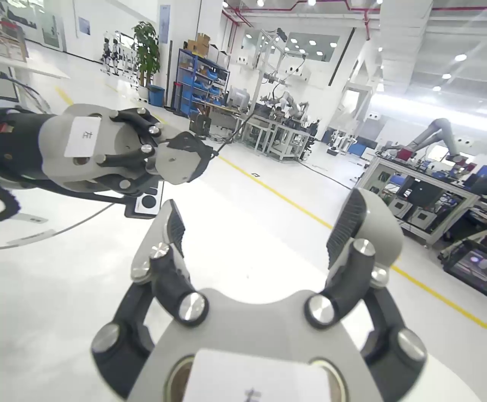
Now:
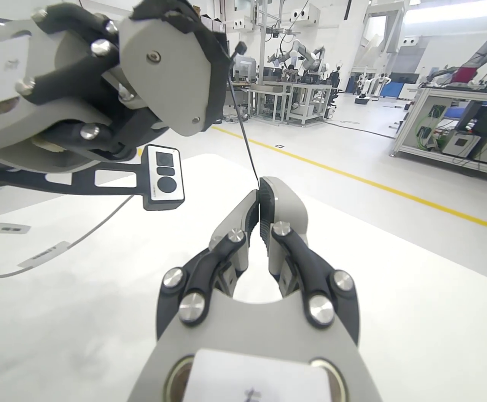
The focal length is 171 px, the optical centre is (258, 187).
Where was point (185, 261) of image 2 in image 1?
[138, 272]
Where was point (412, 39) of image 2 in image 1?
[376, 115]
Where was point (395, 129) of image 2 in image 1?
[354, 183]
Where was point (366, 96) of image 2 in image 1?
[336, 149]
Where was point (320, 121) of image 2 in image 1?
[295, 161]
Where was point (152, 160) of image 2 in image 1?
hidden
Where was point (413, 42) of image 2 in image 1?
[376, 117]
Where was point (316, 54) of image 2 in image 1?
[301, 106]
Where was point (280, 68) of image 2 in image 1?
[270, 107]
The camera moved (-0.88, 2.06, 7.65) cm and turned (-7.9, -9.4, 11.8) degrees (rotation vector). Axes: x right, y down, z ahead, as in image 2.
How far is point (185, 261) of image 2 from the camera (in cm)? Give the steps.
Match in image 1: (138, 272)
Lens distortion: small
Without the rotation = (138, 272) rotated by (7.9, 9.4, -11.8) degrees = (196, 255)
Disparity in x = 196 - 185 = 11 px
Pixels from centre = 196 - 258 = -62 px
Depth = (focal length * move right - pixels from centre * move ahead) / disparity = (171 * (-0.88) - (-62) * 7.65) / 11 = (-150.48 - (-474.3)) / 11 = 323.82 / 11 = 29.4 cm
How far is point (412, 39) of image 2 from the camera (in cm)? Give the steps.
Match in image 1: (376, 115)
Lens distortion: small
Without the rotation = (376, 115) rotated by (7.9, 9.4, -11.8) degrees = (412, 40)
Disparity in y = 40 - 39 = 1 px, too small to triangulate
Estimated depth: about 443.3 cm
